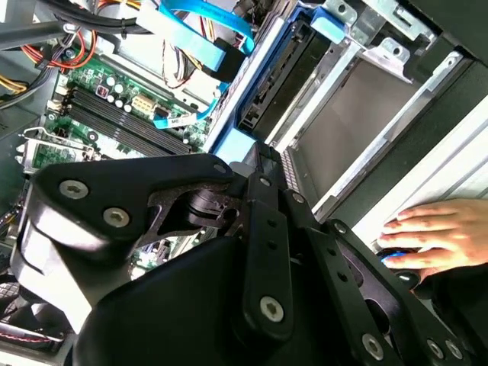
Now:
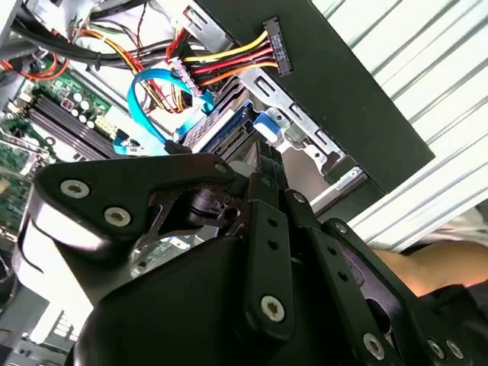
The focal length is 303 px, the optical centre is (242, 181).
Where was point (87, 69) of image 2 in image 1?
[115, 51]
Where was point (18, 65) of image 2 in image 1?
[48, 53]
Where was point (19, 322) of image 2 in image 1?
hidden
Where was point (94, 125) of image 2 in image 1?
[132, 108]
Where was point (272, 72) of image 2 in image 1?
out of view
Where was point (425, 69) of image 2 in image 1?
out of view
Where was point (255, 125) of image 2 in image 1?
[314, 24]
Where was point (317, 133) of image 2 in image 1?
[396, 12]
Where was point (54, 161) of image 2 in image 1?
[100, 157]
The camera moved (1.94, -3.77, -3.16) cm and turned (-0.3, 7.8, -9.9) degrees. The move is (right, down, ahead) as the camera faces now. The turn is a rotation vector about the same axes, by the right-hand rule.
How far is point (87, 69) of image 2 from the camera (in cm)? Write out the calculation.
In image 1: (115, 51)
Lens distortion: small
Without the rotation = (115, 51) rotated by (0.3, -7.8, 9.9) degrees = (90, 16)
Shift in y = 16 − 69 = -53 px
Pixels from centre = 16 − 181 = -165 px
Depth = (focal length × move down − pixels from centre × move ahead) / shift = (303 × (-3.77) − (-165) × (-3.16)) / (-53) = (-1142.31 − 521.4) / (-53) = -1663.71 / (-53) = 31.4 cm
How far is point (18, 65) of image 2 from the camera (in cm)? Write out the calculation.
In image 1: (48, 53)
Lens distortion: small
Without the rotation = (48, 53) rotated by (0.3, -7.8, 9.9) degrees = (12, 0)
Shift in y = 0 − 65 = -65 px
Pixels from centre = 0 − 181 = -181 px
Depth = (focal length × move down − pixels from centre × move ahead) / shift = (303 × (-3.77) − (-181) × (-3.16)) / (-65) = (-1142.31 − 571.96) / (-65) = -1714.27 / (-65) = 26.4 cm
